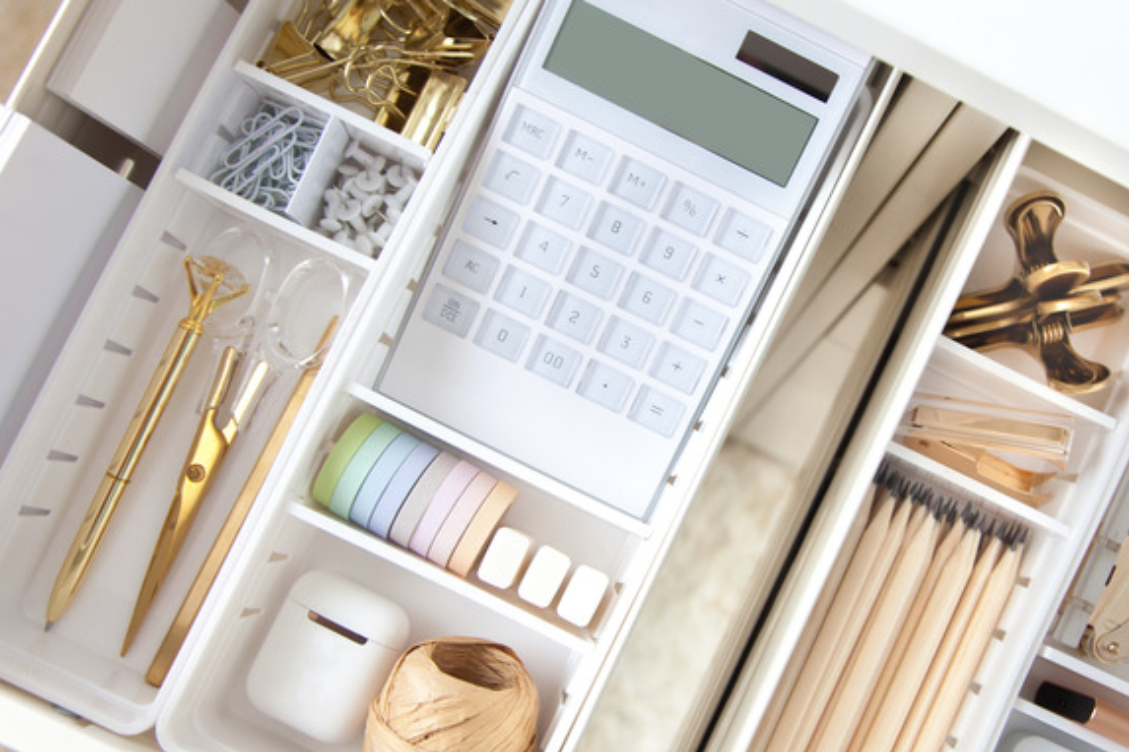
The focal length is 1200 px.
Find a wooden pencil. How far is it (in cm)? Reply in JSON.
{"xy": [791, 674], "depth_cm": 44.4}
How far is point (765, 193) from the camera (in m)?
0.38
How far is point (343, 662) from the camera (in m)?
0.40
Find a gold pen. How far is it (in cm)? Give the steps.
Location: (235, 522)
Endpoints: (152, 684), (333, 317)
Size in pixels = sqrt((333 - 152)^2 + (684 - 317)^2) = 409 px
True size ≈ 13.8 cm
Distance = focal length * true size / size in pixels = 1200 * 13.8 / 409 = 40.5 cm
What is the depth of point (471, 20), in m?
0.44
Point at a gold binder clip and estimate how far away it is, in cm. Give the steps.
Location: (1045, 300)
Endpoints: (1033, 193), (1059, 390)
Size in pixels = sqrt((1059 - 1033)^2 + (390 - 193)^2) = 199 px
True size ≈ 7.1 cm
Distance = focal length * true size / size in pixels = 1200 * 7.1 / 199 = 42.8 cm
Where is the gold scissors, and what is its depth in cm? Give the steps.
Location: (249, 386)
Endpoints: (123, 650), (320, 260)
Size in pixels = sqrt((320 - 123)^2 + (650 - 260)^2) = 437 px
True size ≈ 15.5 cm
Distance = focal length * true size / size in pixels = 1200 * 15.5 / 437 = 42.6 cm
